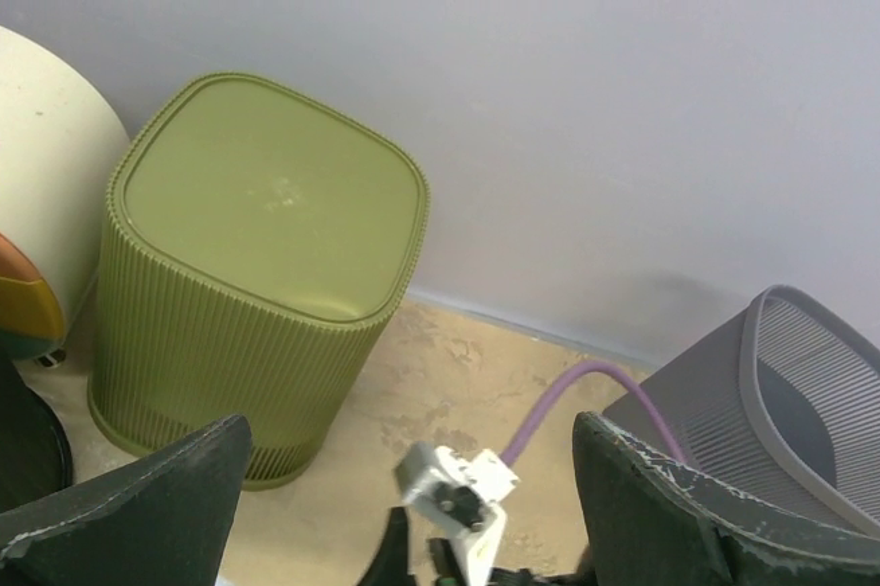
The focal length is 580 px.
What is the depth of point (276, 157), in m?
0.415
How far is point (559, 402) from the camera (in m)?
0.816
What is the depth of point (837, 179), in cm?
62.3
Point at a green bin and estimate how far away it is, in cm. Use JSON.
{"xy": [265, 221], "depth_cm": 38.4}
